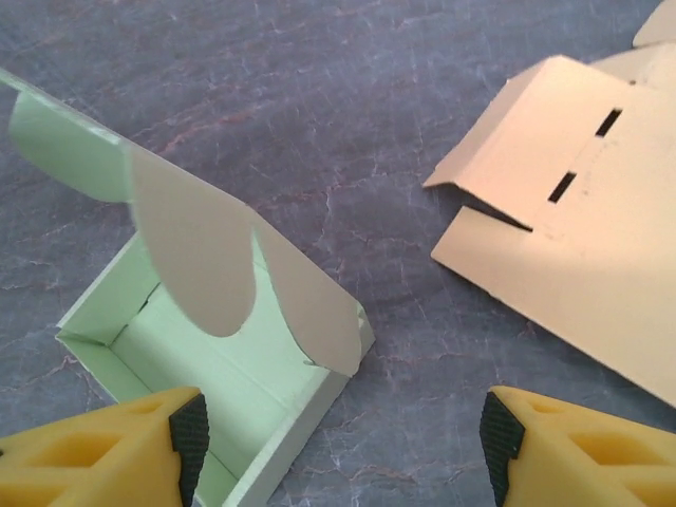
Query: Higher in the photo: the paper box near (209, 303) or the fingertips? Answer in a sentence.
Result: The paper box near (209, 303) is higher in the photo.
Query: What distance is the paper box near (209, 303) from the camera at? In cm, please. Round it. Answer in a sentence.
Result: In this image, the depth of the paper box near (209, 303) is roughly 9 cm.
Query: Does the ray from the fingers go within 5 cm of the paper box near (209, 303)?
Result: Yes.
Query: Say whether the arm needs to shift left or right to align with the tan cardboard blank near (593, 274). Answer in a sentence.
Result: To reach the tan cardboard blank near (593, 274), the hand has to go right.
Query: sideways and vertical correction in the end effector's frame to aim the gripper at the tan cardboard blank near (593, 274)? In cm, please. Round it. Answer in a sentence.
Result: The in-plane displacement from the gripper axis to the tan cardboard blank near (593, 274) amounts to 12 cm to the right and 2 cm down.
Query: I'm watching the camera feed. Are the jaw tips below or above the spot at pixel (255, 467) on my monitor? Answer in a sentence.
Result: The jaw tips appear above the spot at pixel (255, 467) in the shot.
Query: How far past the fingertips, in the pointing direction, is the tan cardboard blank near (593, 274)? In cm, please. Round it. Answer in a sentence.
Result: For the fingertips to be even with the tan cardboard blank near (593, 274), the arm must advance 10 cm.
